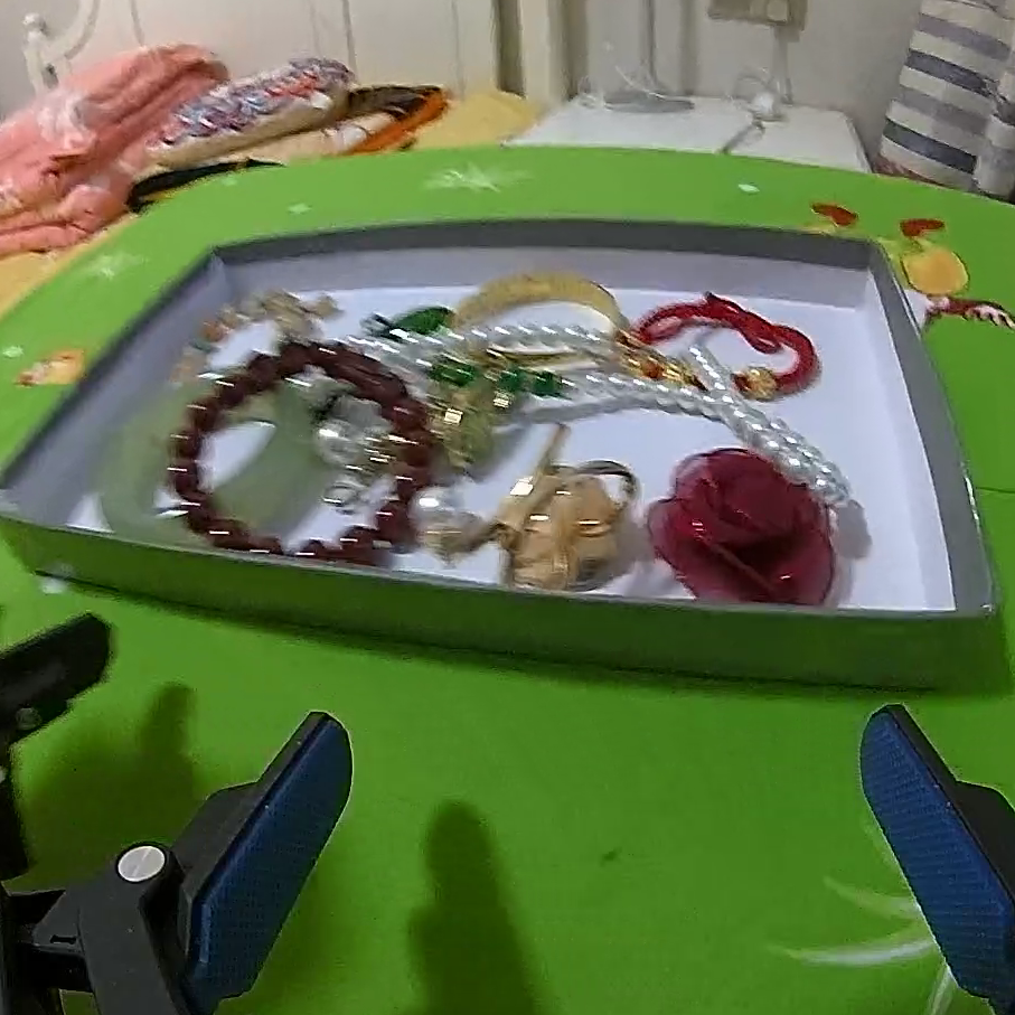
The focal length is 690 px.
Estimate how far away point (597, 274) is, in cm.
25.9
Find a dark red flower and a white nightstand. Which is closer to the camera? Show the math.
Dark red flower: at (738, 532), depth ≈ 15.3 cm
White nightstand: at (818, 138), depth ≈ 90.7 cm
Compare the depths: 15.3 < 90.7
Closer to the camera: dark red flower
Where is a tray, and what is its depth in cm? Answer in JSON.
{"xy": [886, 451], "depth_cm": 19.7}
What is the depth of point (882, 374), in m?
0.219
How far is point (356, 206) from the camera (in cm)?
35.9
